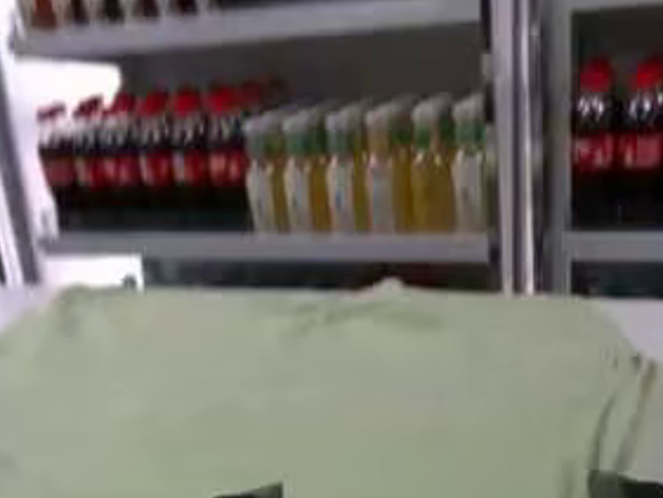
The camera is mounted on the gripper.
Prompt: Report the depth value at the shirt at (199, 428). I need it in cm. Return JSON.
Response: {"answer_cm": 50.7}

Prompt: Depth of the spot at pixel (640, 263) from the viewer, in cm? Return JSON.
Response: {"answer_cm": 132.0}

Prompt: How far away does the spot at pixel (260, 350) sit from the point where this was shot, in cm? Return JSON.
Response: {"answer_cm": 62.1}

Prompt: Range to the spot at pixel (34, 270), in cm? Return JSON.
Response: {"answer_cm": 243.2}

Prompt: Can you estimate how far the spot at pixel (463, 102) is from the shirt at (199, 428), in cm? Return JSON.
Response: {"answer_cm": 85.7}

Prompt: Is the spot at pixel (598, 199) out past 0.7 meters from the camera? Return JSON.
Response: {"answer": true}

